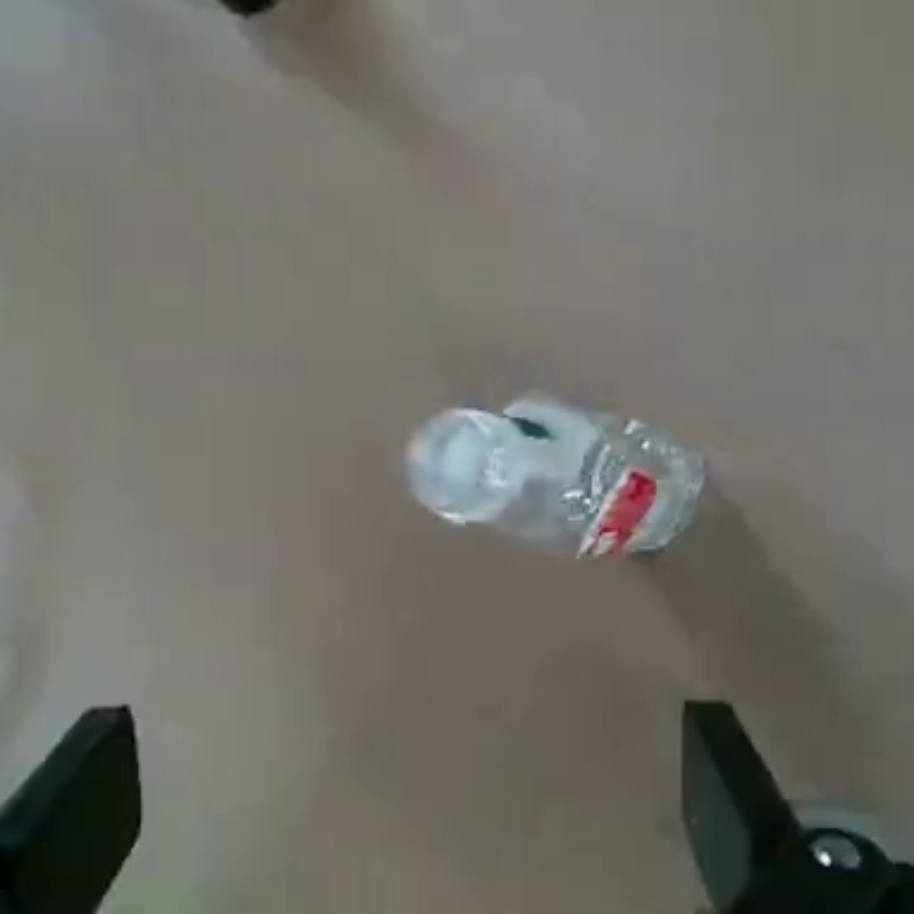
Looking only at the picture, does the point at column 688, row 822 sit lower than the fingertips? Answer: yes
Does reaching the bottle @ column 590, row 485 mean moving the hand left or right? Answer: right
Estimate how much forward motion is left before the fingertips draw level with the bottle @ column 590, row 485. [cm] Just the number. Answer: 21.8
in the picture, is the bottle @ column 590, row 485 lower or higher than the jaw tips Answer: higher
